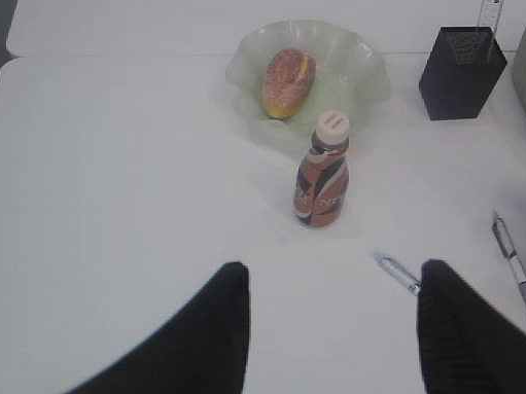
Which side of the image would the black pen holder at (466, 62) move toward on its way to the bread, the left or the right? left
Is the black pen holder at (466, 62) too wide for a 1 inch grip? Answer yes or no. Yes.
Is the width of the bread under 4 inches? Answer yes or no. Yes.
